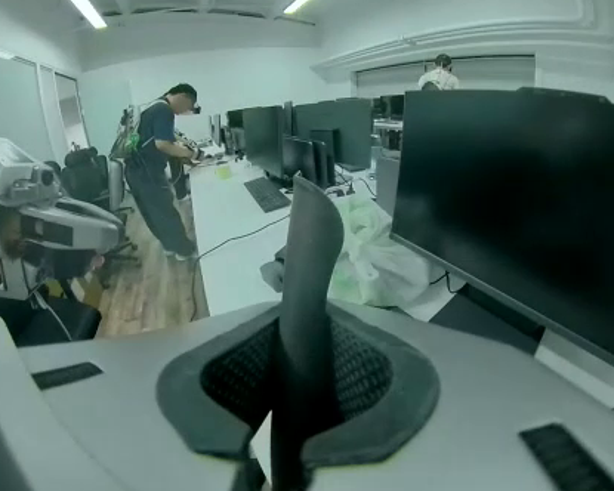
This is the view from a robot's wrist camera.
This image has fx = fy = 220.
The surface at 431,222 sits 0.40 metres from the camera.
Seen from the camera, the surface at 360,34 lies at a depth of 2.76 metres.
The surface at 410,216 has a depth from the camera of 0.44 metres.
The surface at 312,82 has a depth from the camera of 4.08 metres.
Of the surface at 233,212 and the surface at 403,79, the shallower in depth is the surface at 233,212.
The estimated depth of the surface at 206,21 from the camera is 2.59 metres.
